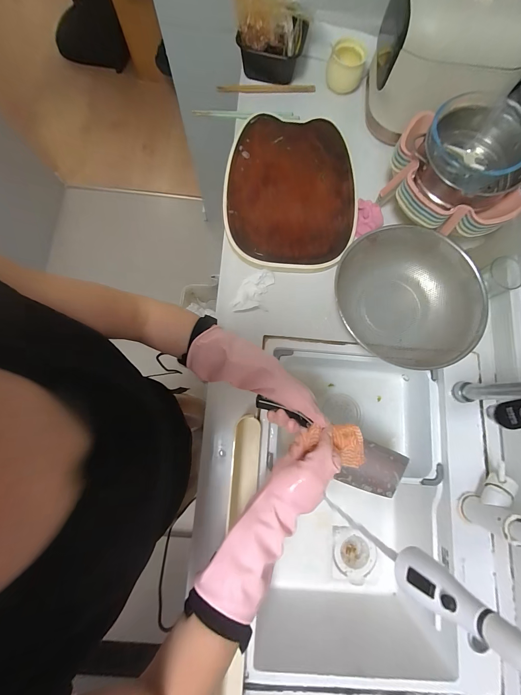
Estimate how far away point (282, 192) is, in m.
0.60
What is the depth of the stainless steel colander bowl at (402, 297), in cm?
58.0
